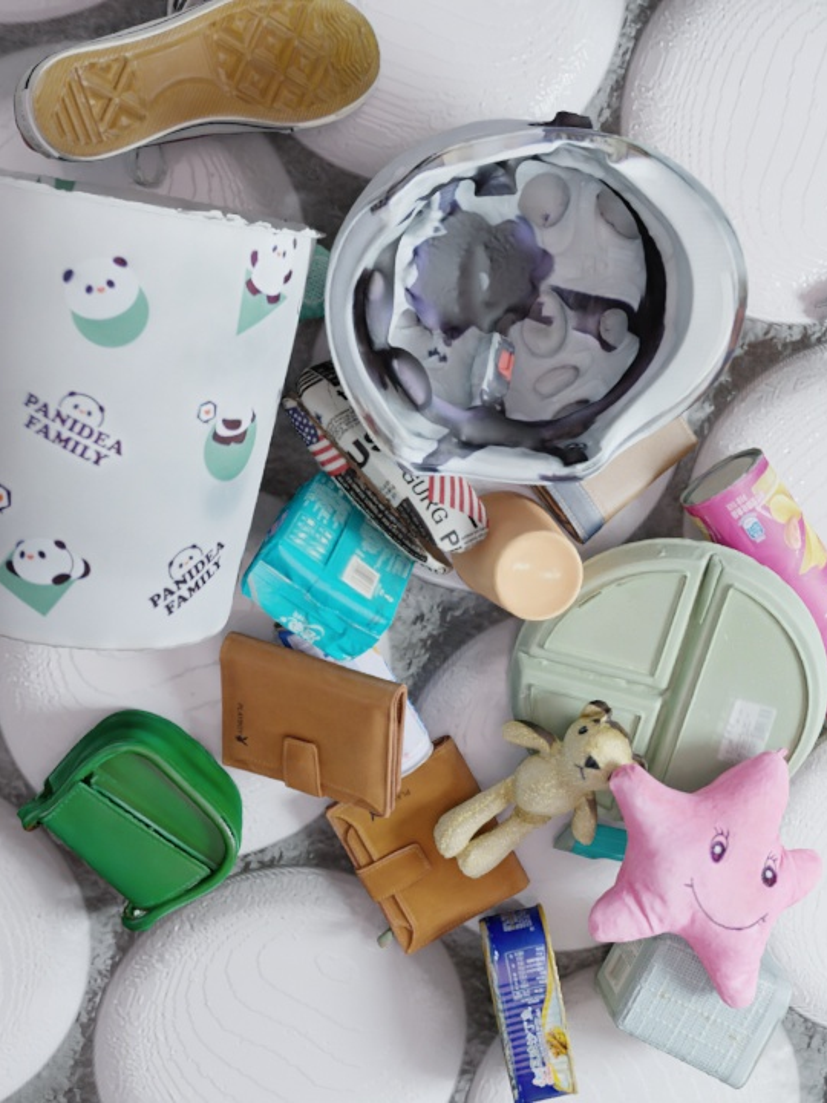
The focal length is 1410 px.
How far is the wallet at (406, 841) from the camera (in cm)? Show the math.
Edges: (436, 741), (521, 892)
Physical span ≈ 12.5 cm
Span in pixels = √((521 - 436)² + (892 - 741)²) = 173 px
Distance = focal length · physical span / span in pixels = 1410 · 12.5 / 173 = 101.9 cm
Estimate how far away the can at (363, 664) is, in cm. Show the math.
Edges: (276, 624), (411, 773)
Physical span ≈ 14.0 cm
Span in pixels = √((411 - 276)² + (773 - 624)²) = 201 px
Distance = focal length · physical span / span in pixels = 1410 · 14.0 / 201 = 98.2 cm
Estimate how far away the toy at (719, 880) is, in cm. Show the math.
Edges: (739, 763), (737, 1009)
Physical span ≈ 17.0 cm
Span in pixels = √((739 - 737)² + (1009 - 763)²) = 246 px
Distance = focal length · physical span / span in pixels = 1410 · 17.0 / 246 = 97.4 cm
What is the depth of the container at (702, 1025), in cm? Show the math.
Edges: (610, 948), (774, 1032)
Physical span ≈ 13.7 cm
Span in pixels = √((774 - 610)² + (1032 - 948)²) = 184 px
Distance = focal length · physical span / span in pixels = 1410 · 13.7 / 184 = 105.0 cm
